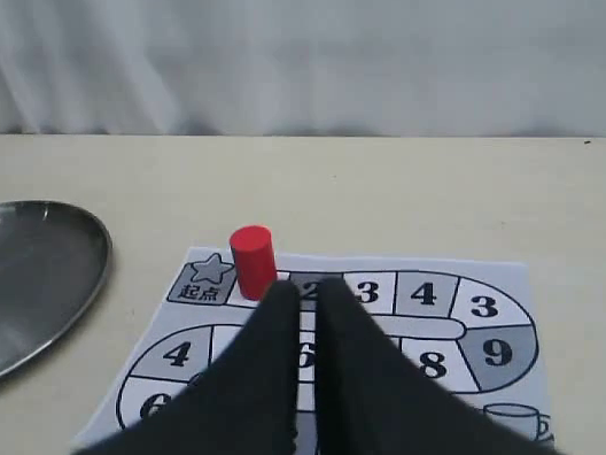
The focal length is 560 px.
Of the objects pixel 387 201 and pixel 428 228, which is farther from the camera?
pixel 387 201

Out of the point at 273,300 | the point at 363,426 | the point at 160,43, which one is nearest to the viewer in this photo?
the point at 363,426

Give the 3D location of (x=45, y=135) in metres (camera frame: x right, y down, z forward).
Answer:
(-0.351, -0.126, 0.760)

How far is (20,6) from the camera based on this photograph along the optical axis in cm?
64.1

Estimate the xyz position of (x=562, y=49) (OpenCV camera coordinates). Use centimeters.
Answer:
(26.2, -17.9, 57.1)

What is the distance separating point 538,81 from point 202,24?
36.8 centimetres

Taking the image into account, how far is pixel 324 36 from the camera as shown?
60.5 centimetres

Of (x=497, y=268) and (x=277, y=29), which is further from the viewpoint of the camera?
(x=277, y=29)

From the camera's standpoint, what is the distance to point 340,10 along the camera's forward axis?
0.582m

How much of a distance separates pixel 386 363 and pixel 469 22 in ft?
1.831

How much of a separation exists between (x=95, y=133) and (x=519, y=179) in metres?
0.531

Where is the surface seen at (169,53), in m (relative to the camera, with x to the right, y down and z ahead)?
(-0.157, -0.204, 0.650)

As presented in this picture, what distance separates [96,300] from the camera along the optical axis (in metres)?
0.495

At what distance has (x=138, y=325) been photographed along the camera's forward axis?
467 millimetres

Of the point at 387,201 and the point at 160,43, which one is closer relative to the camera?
the point at 387,201

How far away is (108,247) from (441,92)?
388 millimetres

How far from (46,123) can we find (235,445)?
31.02 inches

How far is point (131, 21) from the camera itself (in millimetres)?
631

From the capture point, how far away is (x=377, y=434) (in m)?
0.063

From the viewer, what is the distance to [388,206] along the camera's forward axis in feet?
1.854

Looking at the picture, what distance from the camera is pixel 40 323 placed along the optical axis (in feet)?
1.555

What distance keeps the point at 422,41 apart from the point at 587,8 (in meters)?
0.154

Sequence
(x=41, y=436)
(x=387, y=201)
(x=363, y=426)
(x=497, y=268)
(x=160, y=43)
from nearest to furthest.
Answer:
1. (x=363, y=426)
2. (x=41, y=436)
3. (x=497, y=268)
4. (x=387, y=201)
5. (x=160, y=43)
